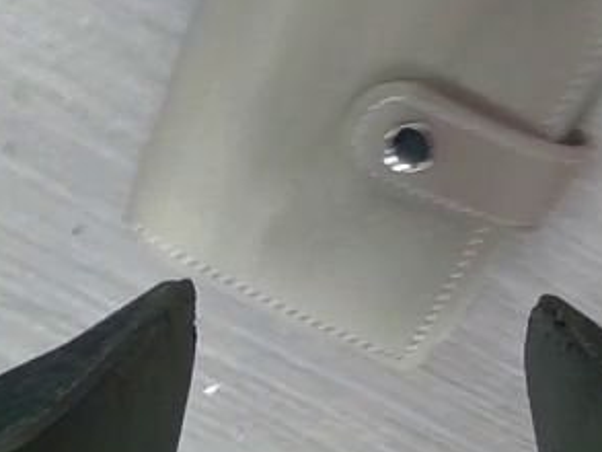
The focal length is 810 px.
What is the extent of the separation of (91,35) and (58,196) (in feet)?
0.137

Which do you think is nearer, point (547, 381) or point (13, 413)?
point (13, 413)

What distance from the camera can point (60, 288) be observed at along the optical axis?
0.692 ft

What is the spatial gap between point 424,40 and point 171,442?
0.277 ft

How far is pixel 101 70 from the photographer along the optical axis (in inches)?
7.09

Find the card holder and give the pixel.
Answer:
[368, 122]

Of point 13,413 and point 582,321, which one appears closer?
point 13,413

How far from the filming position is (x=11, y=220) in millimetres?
204

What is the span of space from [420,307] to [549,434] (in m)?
0.059

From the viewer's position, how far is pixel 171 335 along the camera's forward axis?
13.6 cm

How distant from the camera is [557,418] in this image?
0.121 metres

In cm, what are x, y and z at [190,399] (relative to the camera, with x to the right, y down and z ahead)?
(-2.9, 4.7, 22.1)

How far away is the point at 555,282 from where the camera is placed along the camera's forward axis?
183 mm

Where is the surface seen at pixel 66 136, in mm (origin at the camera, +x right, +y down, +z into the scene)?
(-53, -21, 189)

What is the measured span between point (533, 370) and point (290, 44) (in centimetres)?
7.6

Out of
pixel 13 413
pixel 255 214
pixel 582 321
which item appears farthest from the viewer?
pixel 255 214

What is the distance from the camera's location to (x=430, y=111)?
6.00 inches

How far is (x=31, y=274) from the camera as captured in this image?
0.210 m
